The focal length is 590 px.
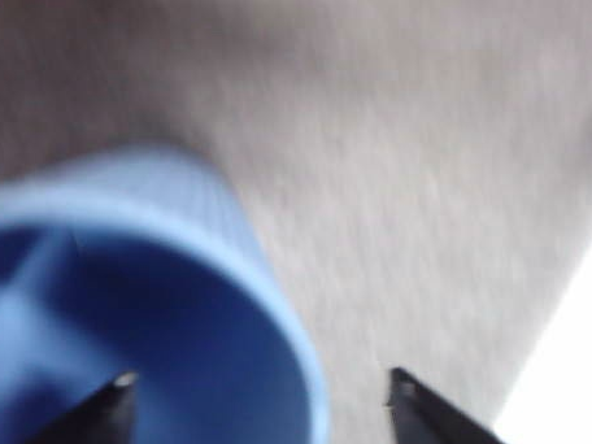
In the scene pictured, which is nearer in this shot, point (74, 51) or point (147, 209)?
point (147, 209)

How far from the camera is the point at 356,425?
23.1 cm

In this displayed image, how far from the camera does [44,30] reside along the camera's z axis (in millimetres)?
178

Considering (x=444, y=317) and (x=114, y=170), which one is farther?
(x=444, y=317)

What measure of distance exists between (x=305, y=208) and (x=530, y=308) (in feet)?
0.299

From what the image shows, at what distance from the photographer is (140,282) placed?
0.663 feet

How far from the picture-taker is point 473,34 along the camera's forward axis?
18.8cm

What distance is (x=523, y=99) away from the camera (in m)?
0.195

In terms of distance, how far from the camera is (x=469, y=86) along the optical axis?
7.60 inches

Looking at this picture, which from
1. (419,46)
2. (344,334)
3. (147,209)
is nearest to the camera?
(147,209)

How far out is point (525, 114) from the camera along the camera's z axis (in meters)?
0.197

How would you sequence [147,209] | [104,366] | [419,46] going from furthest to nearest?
1. [419,46]
2. [104,366]
3. [147,209]

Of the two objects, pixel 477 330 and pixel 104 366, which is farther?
pixel 477 330

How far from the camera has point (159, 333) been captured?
7.62 inches

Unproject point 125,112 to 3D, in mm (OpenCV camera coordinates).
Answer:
(-54, -35, 187)

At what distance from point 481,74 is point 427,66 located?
1.7 cm

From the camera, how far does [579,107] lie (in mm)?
197

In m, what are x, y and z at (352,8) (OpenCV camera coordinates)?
(0.017, -0.065, 0.184)

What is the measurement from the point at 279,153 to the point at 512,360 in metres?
0.118

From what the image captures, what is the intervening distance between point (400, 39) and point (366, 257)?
2.86 inches

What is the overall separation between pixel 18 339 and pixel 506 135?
0.159 metres

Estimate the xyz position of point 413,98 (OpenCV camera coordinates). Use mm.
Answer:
(37, -39, 193)

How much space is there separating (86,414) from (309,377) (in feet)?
0.233
